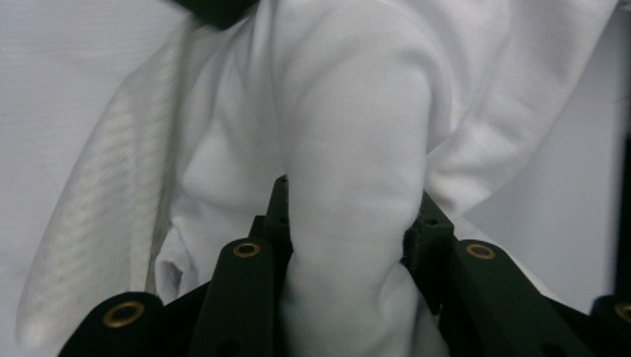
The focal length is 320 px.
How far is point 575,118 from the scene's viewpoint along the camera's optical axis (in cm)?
19.5

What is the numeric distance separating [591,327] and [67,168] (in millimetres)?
250

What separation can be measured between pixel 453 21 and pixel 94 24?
0.248 meters

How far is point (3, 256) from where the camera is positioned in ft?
0.606

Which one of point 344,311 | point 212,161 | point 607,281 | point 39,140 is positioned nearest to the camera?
point 344,311

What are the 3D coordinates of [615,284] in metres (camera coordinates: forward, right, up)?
(0.170, 0.159, -0.056)

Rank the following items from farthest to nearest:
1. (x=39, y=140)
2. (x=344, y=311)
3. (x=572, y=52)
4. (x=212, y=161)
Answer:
(x=39, y=140)
(x=212, y=161)
(x=572, y=52)
(x=344, y=311)

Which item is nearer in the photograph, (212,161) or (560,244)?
(212,161)

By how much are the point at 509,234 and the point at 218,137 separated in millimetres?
163

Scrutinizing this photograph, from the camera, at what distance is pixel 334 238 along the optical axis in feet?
0.223

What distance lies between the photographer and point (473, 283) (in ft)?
0.204

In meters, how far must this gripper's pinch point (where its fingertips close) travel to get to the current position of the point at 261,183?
0.043

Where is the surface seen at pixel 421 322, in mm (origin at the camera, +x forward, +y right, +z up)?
(71, 23, -32)

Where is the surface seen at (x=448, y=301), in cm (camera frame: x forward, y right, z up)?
(7.3, 3.0, -2.8)

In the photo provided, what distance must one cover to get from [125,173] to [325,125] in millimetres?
137

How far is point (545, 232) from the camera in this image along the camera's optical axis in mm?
178

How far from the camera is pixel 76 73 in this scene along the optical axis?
21.7 cm

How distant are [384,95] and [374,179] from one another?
1.8 centimetres

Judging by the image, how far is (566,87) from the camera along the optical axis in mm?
104

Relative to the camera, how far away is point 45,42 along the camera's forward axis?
0.736 feet

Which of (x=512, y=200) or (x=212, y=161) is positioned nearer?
(x=212, y=161)

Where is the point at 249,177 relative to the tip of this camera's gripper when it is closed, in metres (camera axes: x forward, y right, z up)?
(0.028, -0.039, 0.008)

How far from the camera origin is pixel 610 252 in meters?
0.174

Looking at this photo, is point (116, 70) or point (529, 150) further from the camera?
point (116, 70)

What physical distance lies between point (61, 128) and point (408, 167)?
230mm

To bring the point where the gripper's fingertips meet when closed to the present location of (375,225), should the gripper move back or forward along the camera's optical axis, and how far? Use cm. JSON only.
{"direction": "back", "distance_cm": 4.6}

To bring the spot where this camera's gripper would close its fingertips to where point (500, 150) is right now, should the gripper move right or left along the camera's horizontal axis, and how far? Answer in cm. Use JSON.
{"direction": "right", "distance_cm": 5.7}
